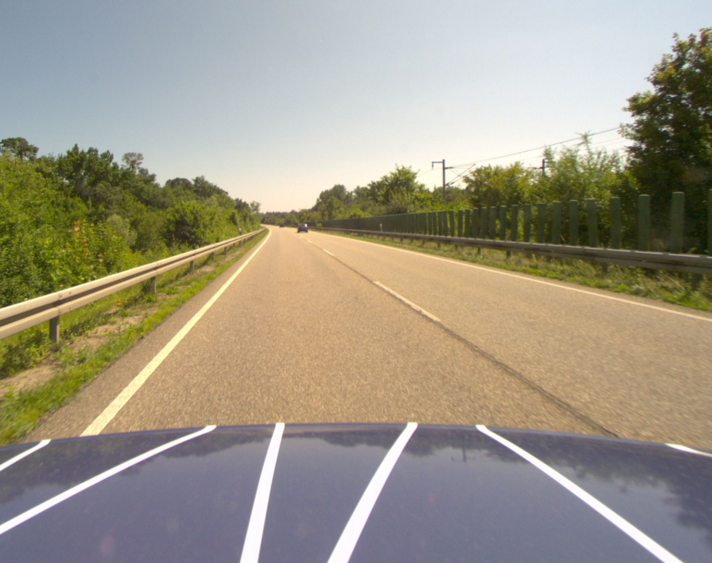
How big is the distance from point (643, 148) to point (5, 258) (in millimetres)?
18331

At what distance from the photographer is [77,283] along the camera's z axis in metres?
9.19

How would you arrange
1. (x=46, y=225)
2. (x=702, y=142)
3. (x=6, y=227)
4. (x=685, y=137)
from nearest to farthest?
(x=6, y=227)
(x=46, y=225)
(x=702, y=142)
(x=685, y=137)

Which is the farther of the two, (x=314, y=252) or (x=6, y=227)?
(x=314, y=252)

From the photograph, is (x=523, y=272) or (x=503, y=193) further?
(x=503, y=193)

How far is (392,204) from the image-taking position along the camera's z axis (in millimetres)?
37500

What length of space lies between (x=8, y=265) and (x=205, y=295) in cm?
408

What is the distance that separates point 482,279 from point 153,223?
43858mm

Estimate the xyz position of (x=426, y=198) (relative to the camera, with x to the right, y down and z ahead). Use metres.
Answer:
(6.60, -8.36, 40.35)

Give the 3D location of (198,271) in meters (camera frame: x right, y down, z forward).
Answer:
(-5.87, -0.34, 13.67)

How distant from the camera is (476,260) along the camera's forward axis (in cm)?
1490

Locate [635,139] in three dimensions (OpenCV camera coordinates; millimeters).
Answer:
(8959, -4767, 14401)

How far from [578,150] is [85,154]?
64.4 meters

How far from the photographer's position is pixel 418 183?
133 feet

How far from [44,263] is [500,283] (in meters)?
11.2

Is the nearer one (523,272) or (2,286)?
(2,286)

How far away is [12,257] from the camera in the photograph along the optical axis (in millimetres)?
6811

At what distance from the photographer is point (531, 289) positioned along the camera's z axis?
1020 cm

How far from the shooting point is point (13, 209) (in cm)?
660

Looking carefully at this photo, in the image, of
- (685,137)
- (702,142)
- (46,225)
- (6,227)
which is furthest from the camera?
(685,137)

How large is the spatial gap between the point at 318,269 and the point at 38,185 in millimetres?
8860

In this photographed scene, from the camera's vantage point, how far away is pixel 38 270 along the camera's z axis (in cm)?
780

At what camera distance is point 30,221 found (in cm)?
792
